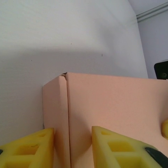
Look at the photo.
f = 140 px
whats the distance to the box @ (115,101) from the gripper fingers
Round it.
2 inches
